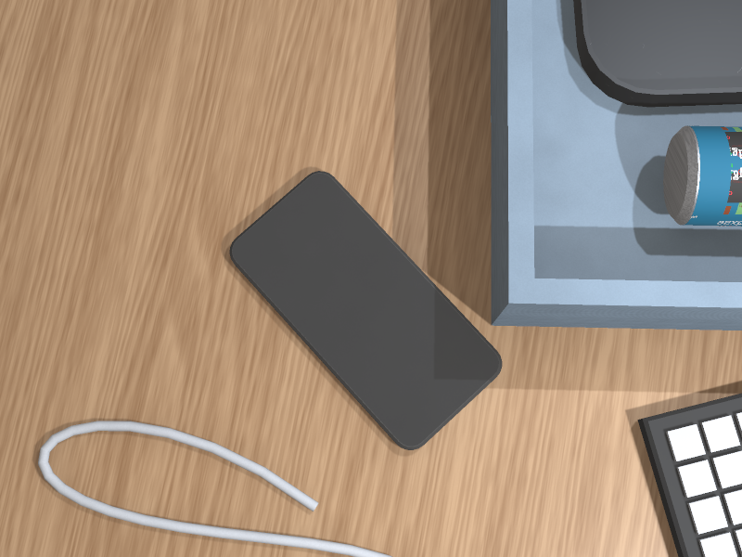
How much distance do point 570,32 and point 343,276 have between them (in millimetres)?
196

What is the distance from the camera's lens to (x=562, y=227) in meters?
0.562

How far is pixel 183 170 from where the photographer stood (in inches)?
22.55

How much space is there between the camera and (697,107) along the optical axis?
575 mm

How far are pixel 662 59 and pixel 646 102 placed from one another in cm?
3.0

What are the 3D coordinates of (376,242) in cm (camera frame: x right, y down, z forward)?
(0.3, -2.0, 55.6)

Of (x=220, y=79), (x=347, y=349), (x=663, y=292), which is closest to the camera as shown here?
(x=663, y=292)

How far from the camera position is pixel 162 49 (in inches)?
23.10

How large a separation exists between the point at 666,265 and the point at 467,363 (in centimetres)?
12.5

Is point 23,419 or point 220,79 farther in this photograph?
point 220,79

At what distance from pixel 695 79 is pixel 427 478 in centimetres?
27.3

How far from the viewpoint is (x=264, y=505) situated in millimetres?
537

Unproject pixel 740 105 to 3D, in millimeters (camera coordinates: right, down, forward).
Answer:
(212, -99, 576)

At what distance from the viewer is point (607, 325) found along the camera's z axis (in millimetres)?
545

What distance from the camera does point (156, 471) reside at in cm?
54.1

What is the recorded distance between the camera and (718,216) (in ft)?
1.727

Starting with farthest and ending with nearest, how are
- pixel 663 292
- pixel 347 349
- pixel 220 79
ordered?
pixel 220 79, pixel 347 349, pixel 663 292

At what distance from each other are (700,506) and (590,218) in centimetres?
16.5

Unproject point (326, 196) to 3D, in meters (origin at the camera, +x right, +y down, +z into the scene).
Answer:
(-0.025, -0.046, 0.561)

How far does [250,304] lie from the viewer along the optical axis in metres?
0.558

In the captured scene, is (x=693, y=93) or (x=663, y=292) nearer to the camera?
(x=663, y=292)

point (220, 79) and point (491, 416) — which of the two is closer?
point (491, 416)

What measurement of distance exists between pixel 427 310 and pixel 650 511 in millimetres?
160
